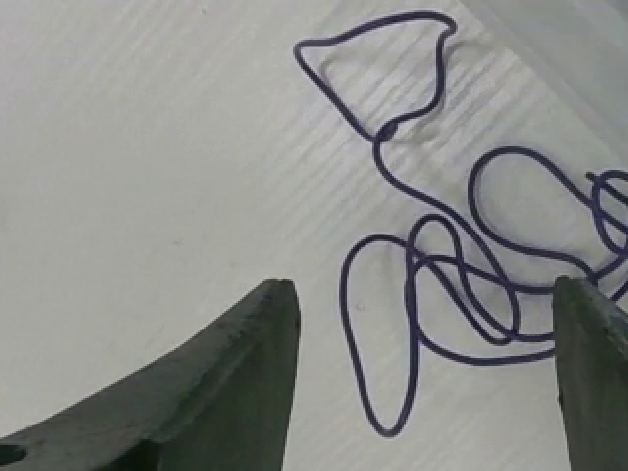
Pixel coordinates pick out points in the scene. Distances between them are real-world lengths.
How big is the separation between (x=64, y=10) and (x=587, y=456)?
0.210 meters

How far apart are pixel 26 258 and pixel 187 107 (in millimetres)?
72

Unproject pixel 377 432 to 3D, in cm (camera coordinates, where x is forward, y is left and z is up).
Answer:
(24.1, -1.8, -5.5)

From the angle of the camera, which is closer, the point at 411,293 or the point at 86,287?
the point at 411,293

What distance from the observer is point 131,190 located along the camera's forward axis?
0.857 feet

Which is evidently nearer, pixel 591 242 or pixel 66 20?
pixel 591 242

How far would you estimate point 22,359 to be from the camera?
0.282m

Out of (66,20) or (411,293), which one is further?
(66,20)

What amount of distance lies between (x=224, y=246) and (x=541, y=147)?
9.5 cm

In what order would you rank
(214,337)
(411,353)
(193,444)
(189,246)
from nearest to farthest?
1. (193,444)
2. (214,337)
3. (411,353)
4. (189,246)

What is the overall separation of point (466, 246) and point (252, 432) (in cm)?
12.4

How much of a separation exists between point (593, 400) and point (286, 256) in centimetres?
14.4

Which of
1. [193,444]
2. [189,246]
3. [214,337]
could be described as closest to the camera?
[193,444]

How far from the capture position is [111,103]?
0.261m

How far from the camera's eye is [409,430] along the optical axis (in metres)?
0.237

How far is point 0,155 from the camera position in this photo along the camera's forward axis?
277 millimetres

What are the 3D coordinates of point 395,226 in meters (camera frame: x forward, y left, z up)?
(0.232, -0.023, 0.003)

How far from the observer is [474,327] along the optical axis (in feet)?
0.745

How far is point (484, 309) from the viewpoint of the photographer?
0.740 feet

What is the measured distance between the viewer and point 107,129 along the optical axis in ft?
0.860

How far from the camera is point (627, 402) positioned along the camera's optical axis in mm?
90

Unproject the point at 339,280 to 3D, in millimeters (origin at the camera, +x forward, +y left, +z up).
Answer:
(240, -8, -12)

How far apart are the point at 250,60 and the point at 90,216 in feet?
0.229
